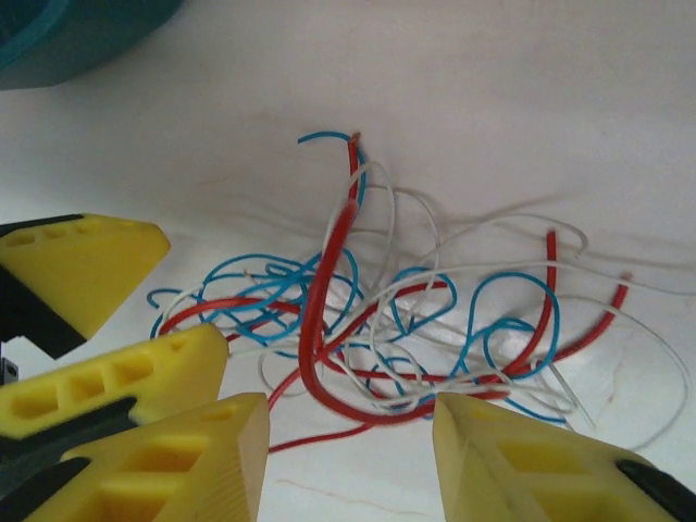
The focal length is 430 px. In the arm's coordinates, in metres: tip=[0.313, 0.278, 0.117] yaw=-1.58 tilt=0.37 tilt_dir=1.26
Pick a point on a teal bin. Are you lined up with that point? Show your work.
Teal bin: pixel (54, 40)
Where the gripper would land: (433, 263)
Offset right in the picture ≈ -0.120 m
Offset up in the picture ≈ 0.083 m
Picture right, in the arm's axes = (cos(yaw), sin(yaw)) = (cos(-1.58), sin(-1.58)) = (-0.009, -1.000)
Picture up, in the arm's axes = (-sin(yaw), cos(yaw)) = (1.000, -0.009)
Move = offset right × picture right + offset up × picture up = -0.120 × (-0.009, -1.000) + 0.083 × (1.000, -0.009) = (0.084, 0.119) m
Goal = tip + move = (0.313, 0.278) + (0.084, 0.119) = (0.397, 0.397) m
Length of the move = √(0.084² + 0.119²) = 0.146 m
Lined up (within 0.02 m)? 0.146 ≥ 0.02, so no
